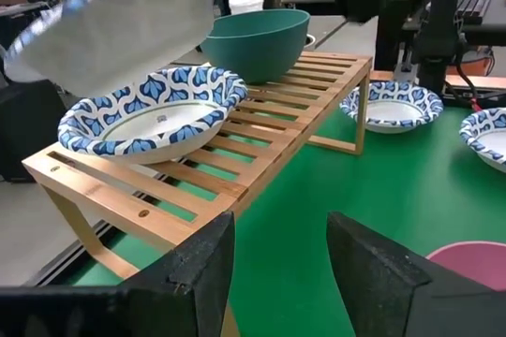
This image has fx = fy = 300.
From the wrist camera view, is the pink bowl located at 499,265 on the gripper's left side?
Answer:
No
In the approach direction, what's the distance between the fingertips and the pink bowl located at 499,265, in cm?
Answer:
About 13.6 centimetres.
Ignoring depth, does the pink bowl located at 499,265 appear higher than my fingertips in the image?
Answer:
No.
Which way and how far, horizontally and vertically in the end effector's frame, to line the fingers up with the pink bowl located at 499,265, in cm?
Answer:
Right 21.8 centimetres and down 12.2 centimetres.
